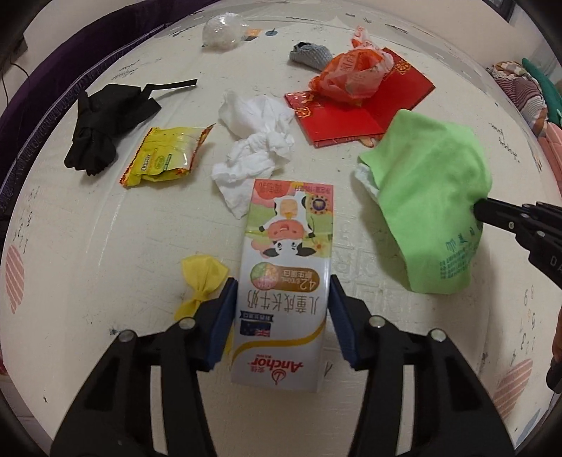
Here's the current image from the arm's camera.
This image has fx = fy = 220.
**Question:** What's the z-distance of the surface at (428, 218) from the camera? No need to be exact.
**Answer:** roughly 0.13 meters

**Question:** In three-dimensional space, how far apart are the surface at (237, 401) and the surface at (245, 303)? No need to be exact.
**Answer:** roughly 0.08 meters

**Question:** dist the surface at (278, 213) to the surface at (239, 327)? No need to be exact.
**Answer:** roughly 0.06 meters

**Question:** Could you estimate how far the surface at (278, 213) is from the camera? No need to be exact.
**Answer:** roughly 0.12 meters

